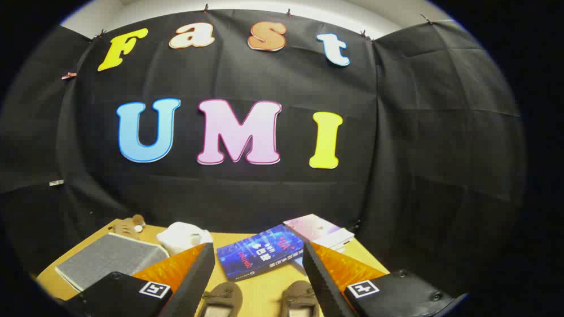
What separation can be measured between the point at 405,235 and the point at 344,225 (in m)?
0.37

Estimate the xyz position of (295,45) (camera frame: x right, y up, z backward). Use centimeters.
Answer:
(9.2, 68.6, -80.6)

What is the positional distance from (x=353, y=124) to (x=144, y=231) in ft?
3.85

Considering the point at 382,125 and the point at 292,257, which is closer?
the point at 292,257

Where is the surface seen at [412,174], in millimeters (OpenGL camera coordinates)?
(673, -80, -778)

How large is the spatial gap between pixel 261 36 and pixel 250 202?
3.154 feet

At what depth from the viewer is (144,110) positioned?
2.124 ft

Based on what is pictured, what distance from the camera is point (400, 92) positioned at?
819 mm

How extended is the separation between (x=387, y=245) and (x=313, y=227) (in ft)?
1.97

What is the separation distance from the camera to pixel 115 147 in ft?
2.04

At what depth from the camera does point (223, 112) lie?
29.19 inches

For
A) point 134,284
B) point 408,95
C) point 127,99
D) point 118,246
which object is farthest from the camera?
point 408,95

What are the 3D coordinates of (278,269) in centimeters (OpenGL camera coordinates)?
(0.0, -40.2, -48.5)

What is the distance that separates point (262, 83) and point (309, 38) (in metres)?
0.47

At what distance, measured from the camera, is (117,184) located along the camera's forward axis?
2.087ft

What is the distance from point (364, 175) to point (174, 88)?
3.521ft

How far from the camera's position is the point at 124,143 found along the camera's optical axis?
0.63 metres

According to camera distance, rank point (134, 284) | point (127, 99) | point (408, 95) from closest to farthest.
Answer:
1. point (134, 284)
2. point (127, 99)
3. point (408, 95)

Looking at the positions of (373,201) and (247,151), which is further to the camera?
(373,201)

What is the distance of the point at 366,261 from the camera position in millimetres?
503

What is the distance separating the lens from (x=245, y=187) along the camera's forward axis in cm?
78.6

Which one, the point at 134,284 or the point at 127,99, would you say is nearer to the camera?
the point at 134,284

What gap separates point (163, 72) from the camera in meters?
0.66
